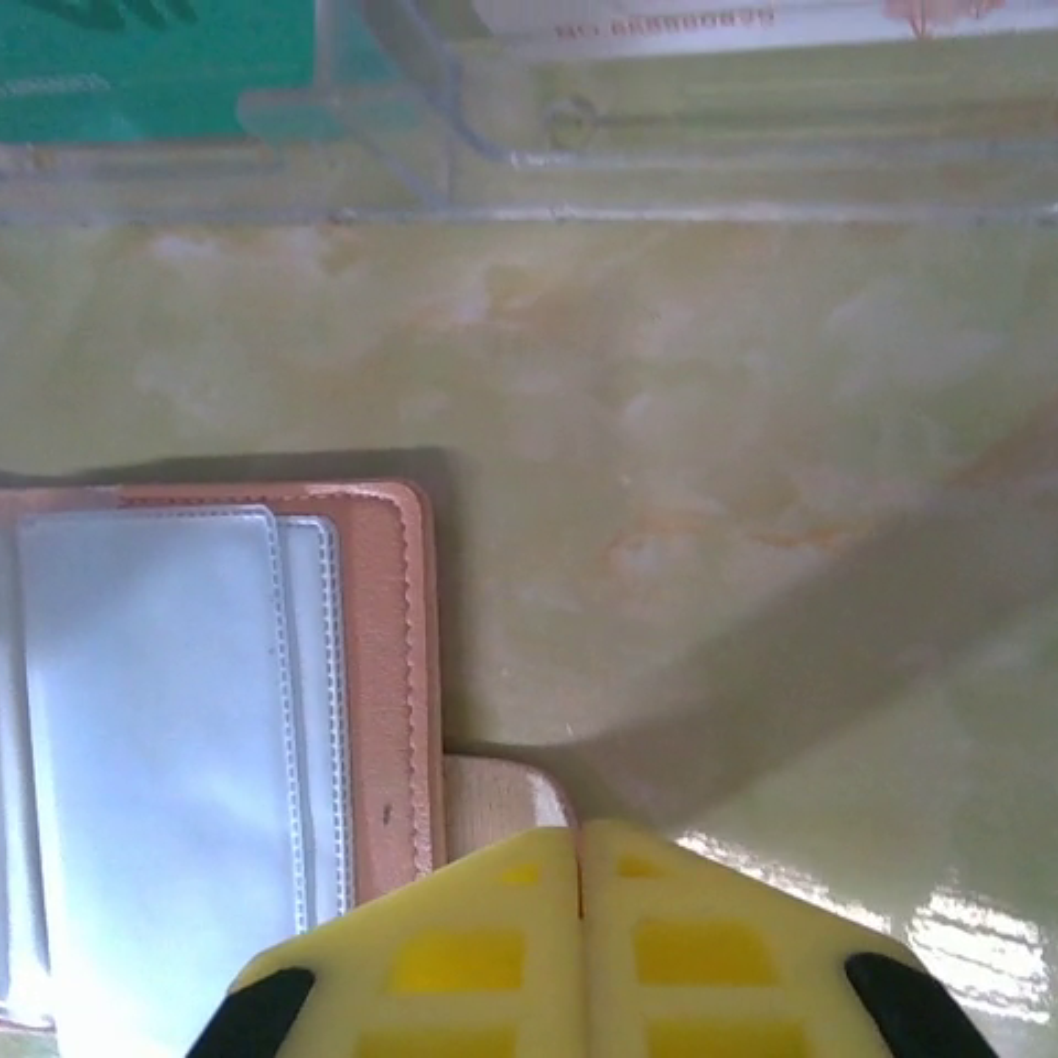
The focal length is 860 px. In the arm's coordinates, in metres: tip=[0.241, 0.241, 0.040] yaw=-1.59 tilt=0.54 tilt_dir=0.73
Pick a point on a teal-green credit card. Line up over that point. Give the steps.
Teal-green credit card: pixel (34, 71)
Where the gripper would land: (654, 780)
Offset right in the picture ≈ -0.087 m
Offset up in the picture ≈ 0.104 m
Picture right, in the arm's axes = (cos(yaw), sin(yaw)) = (cos(-1.59), sin(-1.59)) = (-0.019, -1.000)
Picture up, in the arm's axes = (-sin(yaw), cos(yaw)) = (1.000, -0.019)
Move = offset right × picture right + offset up × picture up = -0.087 × (-0.019, -1.000) + 0.104 × (1.000, -0.019) = (0.106, 0.085) m
New position = tip + move = (0.241, 0.241) + (0.106, 0.085) = (0.347, 0.326) m
Distance to move = √(0.106² + 0.085²) = 0.136 m
Lined up already (within 0.02 m)? 0.136 ≥ 0.02, so no
